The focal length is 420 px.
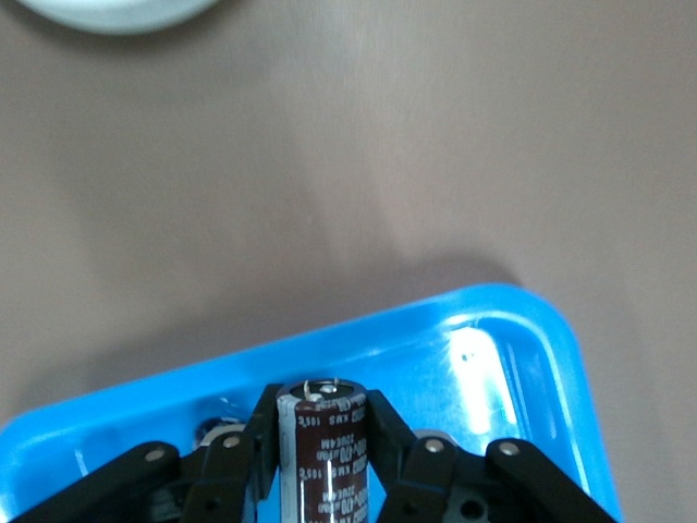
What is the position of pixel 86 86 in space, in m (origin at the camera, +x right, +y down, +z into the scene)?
(-0.122, -0.082, 0.192)

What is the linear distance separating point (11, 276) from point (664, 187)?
0.308 m

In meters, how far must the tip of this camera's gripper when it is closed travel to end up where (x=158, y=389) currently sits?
0.069

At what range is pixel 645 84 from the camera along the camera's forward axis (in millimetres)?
185

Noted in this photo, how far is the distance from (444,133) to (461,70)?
2.8 centimetres

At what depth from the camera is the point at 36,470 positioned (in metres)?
0.188

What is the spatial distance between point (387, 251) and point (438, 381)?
0.065 metres

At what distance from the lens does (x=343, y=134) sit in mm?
191

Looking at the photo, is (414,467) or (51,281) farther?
(51,281)

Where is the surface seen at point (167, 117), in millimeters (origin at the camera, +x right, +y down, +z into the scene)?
(-85, -68, 193)

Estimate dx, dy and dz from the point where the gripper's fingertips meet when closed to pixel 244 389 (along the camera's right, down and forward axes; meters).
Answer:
(-0.033, -0.012, 0.006)

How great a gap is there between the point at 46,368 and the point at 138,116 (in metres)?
0.131

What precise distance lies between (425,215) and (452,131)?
0.129 ft

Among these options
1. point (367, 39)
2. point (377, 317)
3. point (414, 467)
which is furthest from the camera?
point (367, 39)

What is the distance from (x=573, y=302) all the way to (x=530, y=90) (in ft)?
0.320

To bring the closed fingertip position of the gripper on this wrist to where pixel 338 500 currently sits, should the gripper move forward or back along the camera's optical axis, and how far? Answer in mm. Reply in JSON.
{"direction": "back", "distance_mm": 38}

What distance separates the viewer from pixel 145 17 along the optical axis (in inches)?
6.91

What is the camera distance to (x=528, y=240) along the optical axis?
0.631 ft

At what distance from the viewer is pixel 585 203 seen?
19.0 cm

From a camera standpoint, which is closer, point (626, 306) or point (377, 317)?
point (377, 317)

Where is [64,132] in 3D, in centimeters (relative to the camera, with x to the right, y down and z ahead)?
(-13.4, -6.2, 19.5)

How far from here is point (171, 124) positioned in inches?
7.59

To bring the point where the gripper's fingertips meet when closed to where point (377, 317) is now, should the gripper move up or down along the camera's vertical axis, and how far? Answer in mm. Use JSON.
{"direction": "up", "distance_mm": 42}

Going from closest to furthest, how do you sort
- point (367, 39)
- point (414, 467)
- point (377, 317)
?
point (414, 467), point (377, 317), point (367, 39)

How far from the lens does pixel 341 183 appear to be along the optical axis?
0.193 meters

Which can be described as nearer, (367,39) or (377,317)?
(377,317)

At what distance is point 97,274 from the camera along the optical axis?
7.90 inches
